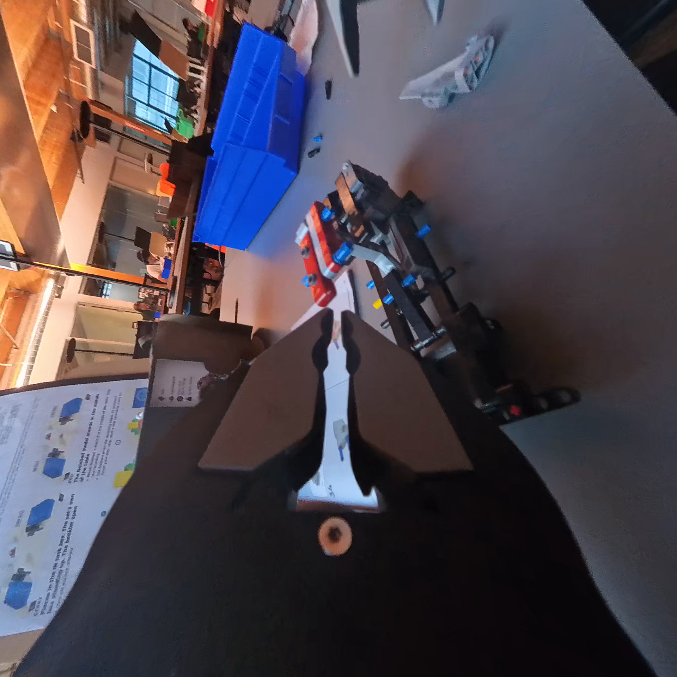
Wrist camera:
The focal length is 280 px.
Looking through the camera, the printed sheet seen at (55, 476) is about 377 millimetres away.
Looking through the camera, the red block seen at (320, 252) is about 125 millimetres away.
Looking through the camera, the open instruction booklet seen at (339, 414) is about 243 millimetres away.
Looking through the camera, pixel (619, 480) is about 101 millimetres away.
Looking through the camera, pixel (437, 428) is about 74 millimetres away.
